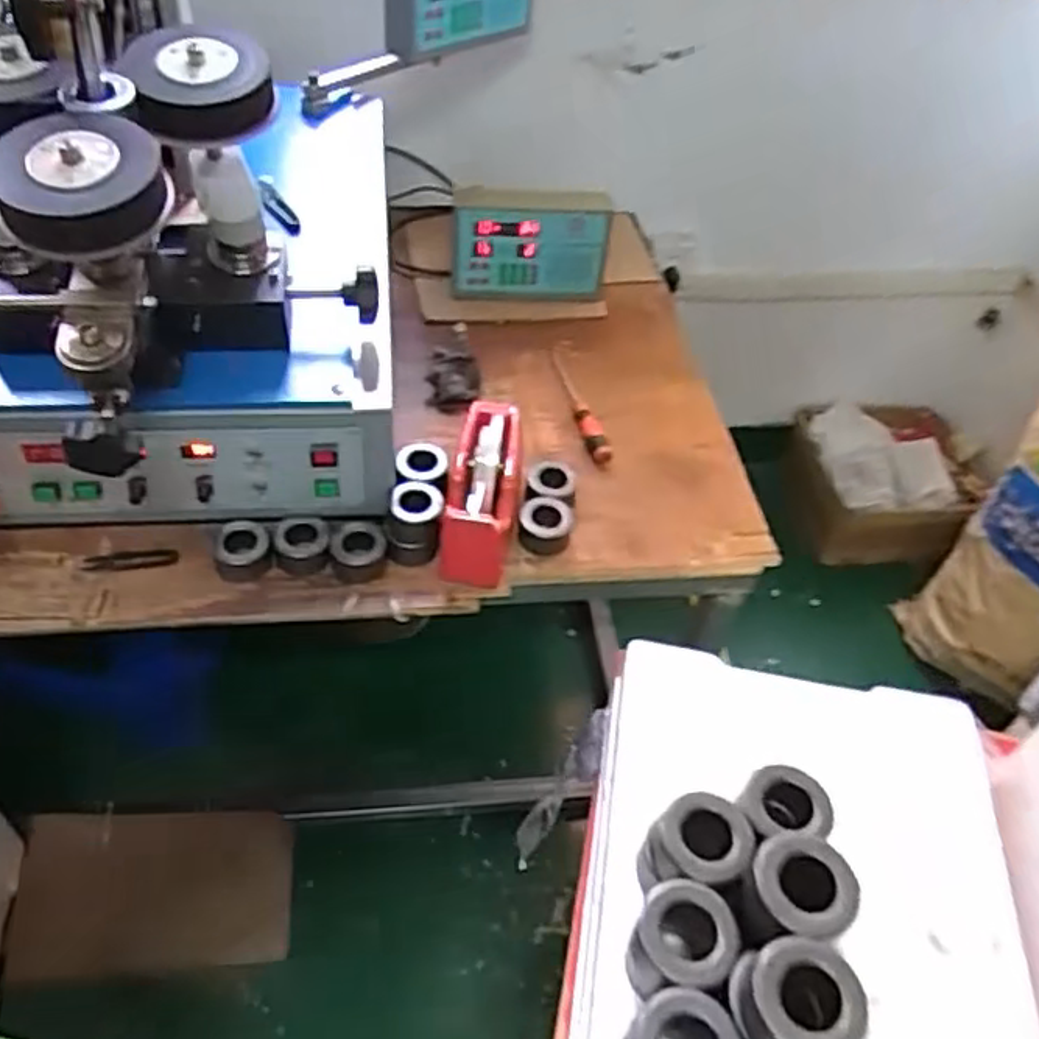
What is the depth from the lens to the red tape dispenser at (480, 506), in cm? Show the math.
Opposite edges: (501, 402), (466, 587)
Real size parallel to the image plane ≈ 21.2 cm
Size in pixels = sqrt((501 - 466)^2 + (587 - 402)^2) = 188 px
Focal length ≈ 890 px
Depth = focal length * real size / size in pixels = 890 * 21.2 / 188 = 100.4 cm
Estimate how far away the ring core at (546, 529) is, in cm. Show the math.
Opposite edges: (546, 496), (546, 556)
Real size parallel to the image plane ≈ 7.0 cm
Size in pixels = 556 - 496 = 60 px
Depth = focal length * real size / size in pixels = 890 * 7.0 / 60 = 103.8 cm
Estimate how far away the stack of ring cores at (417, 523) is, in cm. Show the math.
Opposite edges: (418, 481), (408, 565)
Real size parallel to the image plane ≈ 9.4 cm
Size in pixels = sqrt((418 - 408)^2 + (565 - 481)^2) = 85 px
Depth = focal length * real size / size in pixels = 890 * 9.4 / 85 = 98.4 cm
